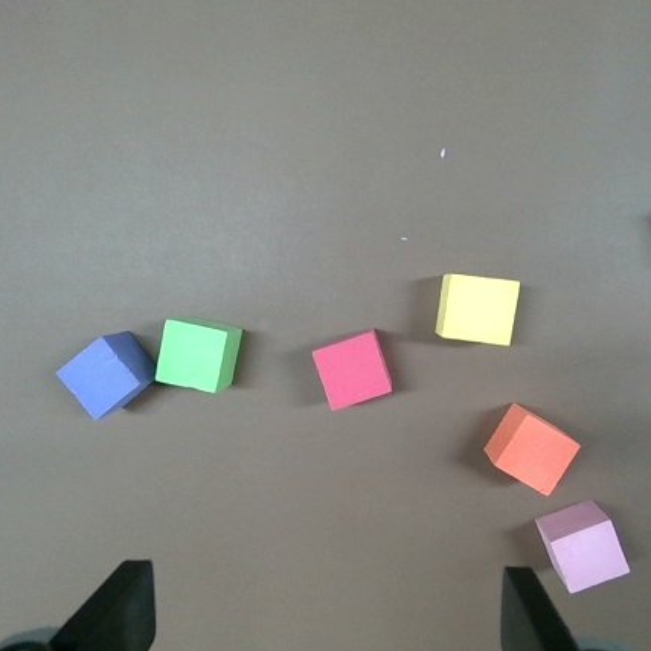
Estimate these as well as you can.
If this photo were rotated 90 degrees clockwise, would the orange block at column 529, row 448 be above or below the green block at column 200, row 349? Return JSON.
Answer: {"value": "below"}
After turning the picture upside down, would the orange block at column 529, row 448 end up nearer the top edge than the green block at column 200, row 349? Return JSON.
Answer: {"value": "yes"}
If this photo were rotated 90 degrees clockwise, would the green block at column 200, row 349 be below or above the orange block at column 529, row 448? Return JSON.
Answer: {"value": "above"}
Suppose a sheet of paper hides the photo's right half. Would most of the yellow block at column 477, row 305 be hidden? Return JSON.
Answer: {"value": "yes"}
